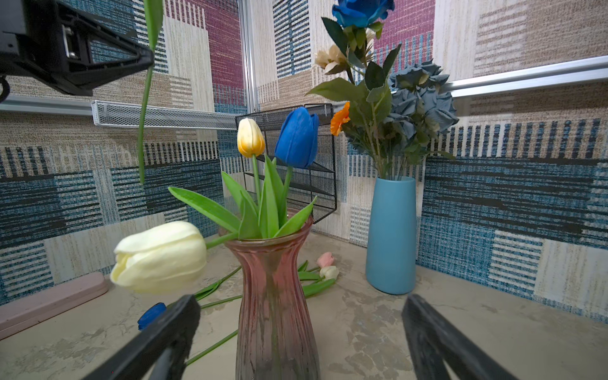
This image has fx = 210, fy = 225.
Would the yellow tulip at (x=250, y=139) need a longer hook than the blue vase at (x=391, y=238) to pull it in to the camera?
No.

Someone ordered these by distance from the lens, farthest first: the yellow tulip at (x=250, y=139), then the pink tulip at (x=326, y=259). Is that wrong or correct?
Wrong.

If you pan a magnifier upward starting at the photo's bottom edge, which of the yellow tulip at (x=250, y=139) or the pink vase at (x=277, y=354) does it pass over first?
The pink vase.

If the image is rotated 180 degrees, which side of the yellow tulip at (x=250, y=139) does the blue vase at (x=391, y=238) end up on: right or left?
Left.

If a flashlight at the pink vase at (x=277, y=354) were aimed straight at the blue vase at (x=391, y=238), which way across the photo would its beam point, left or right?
Right.

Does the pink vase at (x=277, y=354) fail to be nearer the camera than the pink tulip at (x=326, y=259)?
No.

